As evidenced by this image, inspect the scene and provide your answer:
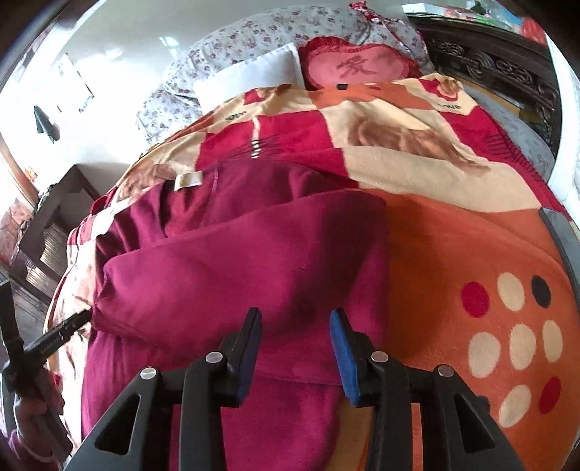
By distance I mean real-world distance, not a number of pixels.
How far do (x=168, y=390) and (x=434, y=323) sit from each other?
0.574 ft

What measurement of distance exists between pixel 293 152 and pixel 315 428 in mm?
342

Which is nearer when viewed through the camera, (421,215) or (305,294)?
(305,294)

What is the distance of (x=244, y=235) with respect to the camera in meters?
0.19

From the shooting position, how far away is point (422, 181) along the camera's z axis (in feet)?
0.66

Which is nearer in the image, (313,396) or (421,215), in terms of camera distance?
(313,396)

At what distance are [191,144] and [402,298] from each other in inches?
19.19

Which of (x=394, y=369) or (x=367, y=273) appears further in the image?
(x=367, y=273)

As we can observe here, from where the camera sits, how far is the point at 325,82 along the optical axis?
63.4 centimetres

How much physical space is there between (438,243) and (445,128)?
0.28 m

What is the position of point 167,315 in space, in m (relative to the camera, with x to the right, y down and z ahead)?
(-0.121, 0.075, 0.186)

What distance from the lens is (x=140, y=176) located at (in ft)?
1.37

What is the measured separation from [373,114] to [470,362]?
0.38 m

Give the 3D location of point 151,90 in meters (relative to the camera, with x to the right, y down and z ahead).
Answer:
(-0.635, -0.697, 0.735)

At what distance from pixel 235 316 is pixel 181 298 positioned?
7.0 cm

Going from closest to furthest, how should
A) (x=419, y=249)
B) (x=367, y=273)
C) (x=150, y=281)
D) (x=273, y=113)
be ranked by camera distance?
(x=367, y=273) → (x=419, y=249) → (x=150, y=281) → (x=273, y=113)

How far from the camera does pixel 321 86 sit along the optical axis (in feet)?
2.14

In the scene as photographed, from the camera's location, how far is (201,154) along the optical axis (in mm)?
423

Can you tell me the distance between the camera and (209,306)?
0.581 ft

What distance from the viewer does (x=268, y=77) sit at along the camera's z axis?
618mm

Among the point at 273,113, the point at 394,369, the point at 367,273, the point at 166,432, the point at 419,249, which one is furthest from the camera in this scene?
the point at 273,113

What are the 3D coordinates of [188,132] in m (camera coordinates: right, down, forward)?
(-0.243, -0.255, 0.467)

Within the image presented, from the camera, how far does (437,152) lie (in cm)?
26.9
